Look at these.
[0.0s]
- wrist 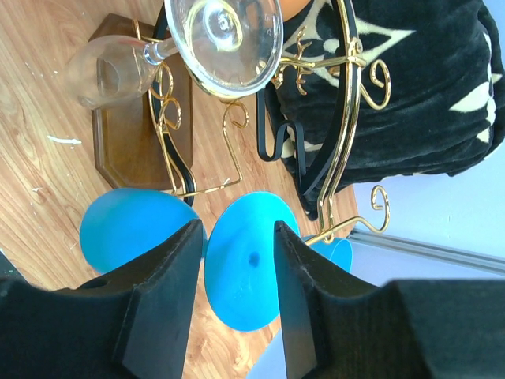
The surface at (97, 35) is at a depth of 35cm.
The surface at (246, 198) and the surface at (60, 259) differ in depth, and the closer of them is the surface at (246, 198).
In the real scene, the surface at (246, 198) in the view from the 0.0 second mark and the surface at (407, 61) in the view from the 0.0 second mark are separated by 36cm, point to point.
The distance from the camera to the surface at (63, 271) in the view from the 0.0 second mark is 35cm.
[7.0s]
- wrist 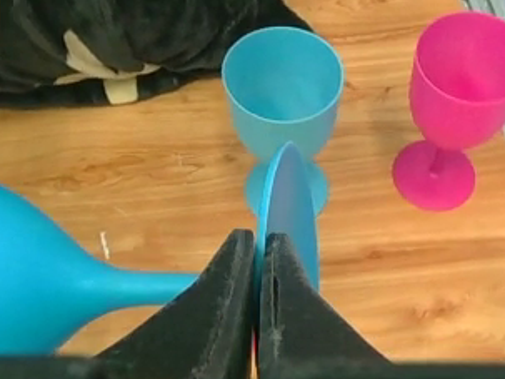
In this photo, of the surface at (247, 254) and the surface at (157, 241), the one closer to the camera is the surface at (247, 254).
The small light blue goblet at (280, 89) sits 49cm from the camera.
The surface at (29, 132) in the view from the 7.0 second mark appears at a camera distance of 63cm.
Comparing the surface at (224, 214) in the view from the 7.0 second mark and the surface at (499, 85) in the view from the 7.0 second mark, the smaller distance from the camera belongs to the surface at (499, 85) in the view from the 7.0 second mark.
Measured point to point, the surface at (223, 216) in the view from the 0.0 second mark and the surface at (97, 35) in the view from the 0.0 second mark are 32cm apart.
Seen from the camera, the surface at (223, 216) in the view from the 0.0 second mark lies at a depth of 15cm.
